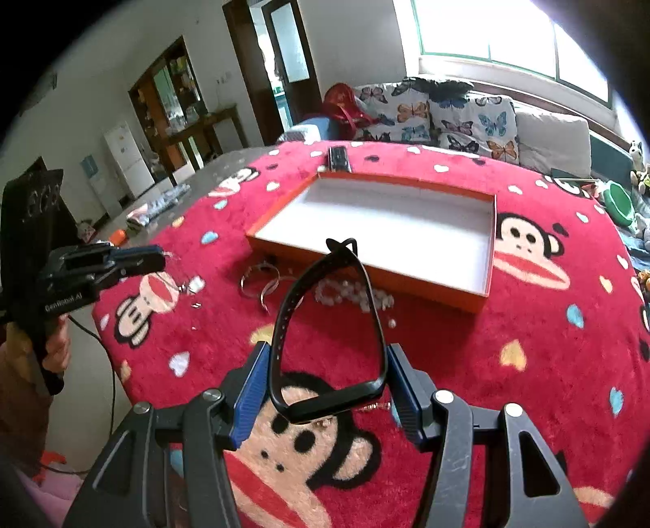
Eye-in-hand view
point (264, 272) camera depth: 0.30 m
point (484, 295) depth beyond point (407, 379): 0.10 m
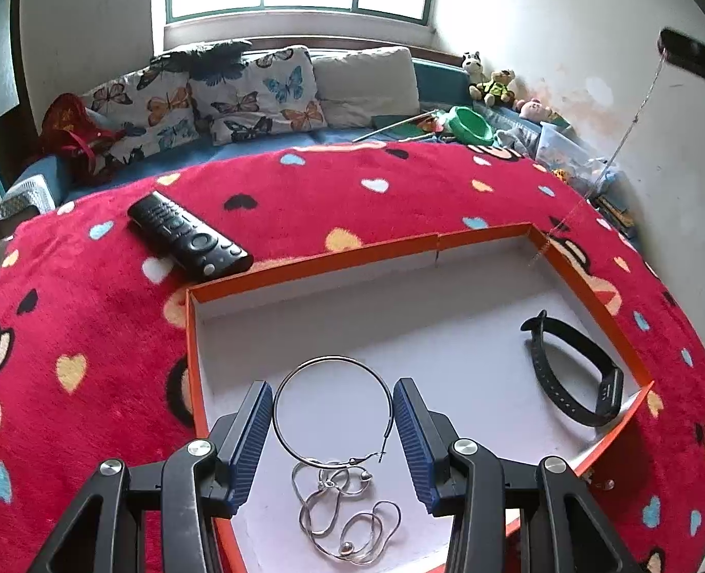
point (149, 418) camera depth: 0.14 m
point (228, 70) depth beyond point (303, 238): 0.87 m
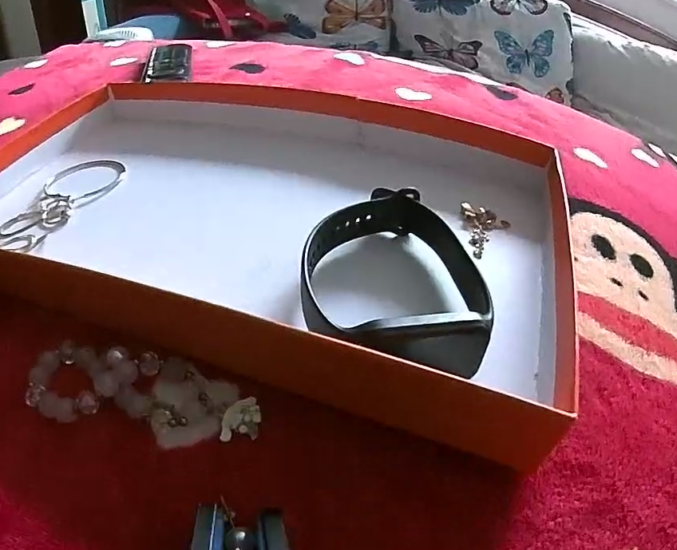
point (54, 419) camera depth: 0.13 m
